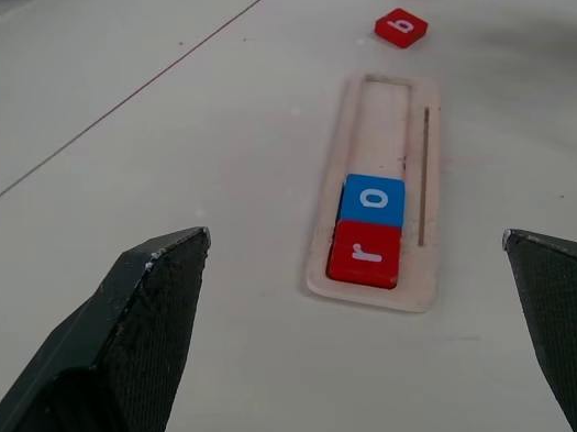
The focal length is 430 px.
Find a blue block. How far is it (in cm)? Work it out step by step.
Location: (373, 198)
Edge pixels: (343, 195), (404, 204)
Apparent span = √((404 - 343)² + (204 - 195)²) = 62 px
Actual span ≈ 3.0 cm
Depth = focal length · actual span / apparent span = 430 · 3.0 / 62 = 20.8 cm
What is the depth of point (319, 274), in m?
0.193
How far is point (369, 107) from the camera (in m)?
0.268
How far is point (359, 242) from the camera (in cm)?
20.0
